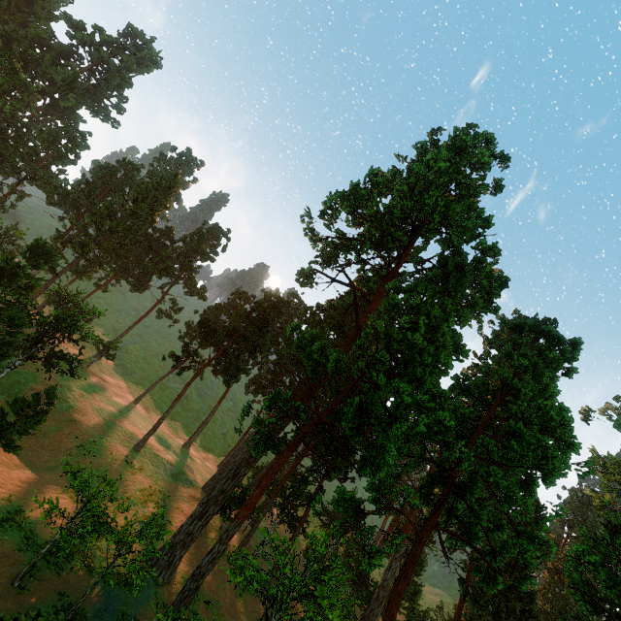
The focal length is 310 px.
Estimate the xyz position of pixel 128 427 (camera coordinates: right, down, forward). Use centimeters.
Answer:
(-2126, 1366, 3628)

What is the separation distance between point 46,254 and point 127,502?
26.8m

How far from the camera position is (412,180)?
23.7 meters

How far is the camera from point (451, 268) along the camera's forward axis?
21891mm

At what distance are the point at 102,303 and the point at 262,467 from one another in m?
52.0

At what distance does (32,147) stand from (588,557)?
7837 centimetres

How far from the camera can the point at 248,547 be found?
1309 inches

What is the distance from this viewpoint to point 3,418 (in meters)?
21.2

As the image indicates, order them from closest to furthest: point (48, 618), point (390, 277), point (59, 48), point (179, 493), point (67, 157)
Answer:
point (48, 618), point (390, 277), point (179, 493), point (67, 157), point (59, 48)

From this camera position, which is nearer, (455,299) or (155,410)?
(455,299)

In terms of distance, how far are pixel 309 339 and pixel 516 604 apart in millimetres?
37961

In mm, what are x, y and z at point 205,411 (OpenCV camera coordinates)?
(-21149, 20369, 62375)

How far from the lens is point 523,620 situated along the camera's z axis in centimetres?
3177

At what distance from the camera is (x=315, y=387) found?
87.4 ft

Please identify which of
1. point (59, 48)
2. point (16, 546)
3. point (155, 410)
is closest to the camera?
point (16, 546)

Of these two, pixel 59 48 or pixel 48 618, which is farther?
pixel 59 48

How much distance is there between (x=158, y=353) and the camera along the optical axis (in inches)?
2692

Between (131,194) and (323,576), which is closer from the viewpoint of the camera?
(323,576)

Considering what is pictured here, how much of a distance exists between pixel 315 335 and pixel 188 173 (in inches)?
2440

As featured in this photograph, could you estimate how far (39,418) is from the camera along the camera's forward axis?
851 inches

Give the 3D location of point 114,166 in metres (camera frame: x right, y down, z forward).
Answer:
(-36.50, -26.90, 57.97)

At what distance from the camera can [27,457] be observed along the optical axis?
2536 cm

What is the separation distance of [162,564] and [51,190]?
5758 cm
